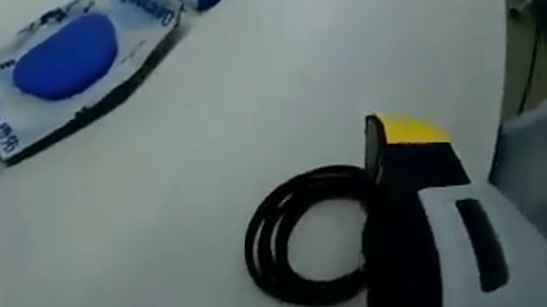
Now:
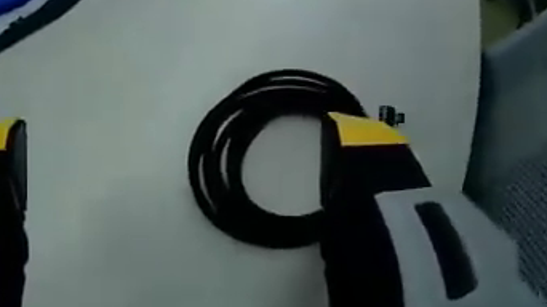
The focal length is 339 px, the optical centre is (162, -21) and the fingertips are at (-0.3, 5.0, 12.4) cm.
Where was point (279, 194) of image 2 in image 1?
[319, 263]
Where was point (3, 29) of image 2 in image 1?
[69, 119]
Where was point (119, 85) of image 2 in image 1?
[183, 176]
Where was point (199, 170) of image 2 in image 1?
[255, 250]
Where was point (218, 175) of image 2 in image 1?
[268, 252]
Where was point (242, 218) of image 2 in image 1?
[290, 285]
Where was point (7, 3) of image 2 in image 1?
[67, 89]
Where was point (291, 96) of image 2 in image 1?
[331, 186]
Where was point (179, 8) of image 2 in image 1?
[236, 97]
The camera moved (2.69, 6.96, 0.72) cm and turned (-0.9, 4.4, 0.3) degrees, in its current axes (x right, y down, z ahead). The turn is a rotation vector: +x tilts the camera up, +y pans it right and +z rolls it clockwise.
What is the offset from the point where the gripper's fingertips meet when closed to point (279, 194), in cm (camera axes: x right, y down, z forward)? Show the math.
In image 1: (319, 263)
Lens distortion: too large to triangulate
Depth ≈ 14.9 cm
Right of the camera ≈ 6.3 cm
Down from the camera ≈ 11.6 cm
Offset = (right, down, depth) − fingertips = (6.3, 11.6, 14.9) − (-0.3, 5.0, 12.4) = (6.6, 6.6, 2.5) cm
Between the fingers? no
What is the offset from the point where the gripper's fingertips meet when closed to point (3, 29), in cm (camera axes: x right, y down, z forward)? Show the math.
In image 1: (69, 119)
Lens distortion: too large to triangulate
Depth ≈ 23.2 cm
Right of the camera ≈ -11.8 cm
Down from the camera ≈ 3.7 cm
Offset = (right, down, depth) − fingertips = (-11.8, 3.7, 23.2) − (-0.3, 5.0, 12.4) = (-11.5, -1.3, 10.8) cm
Between the fingers? no
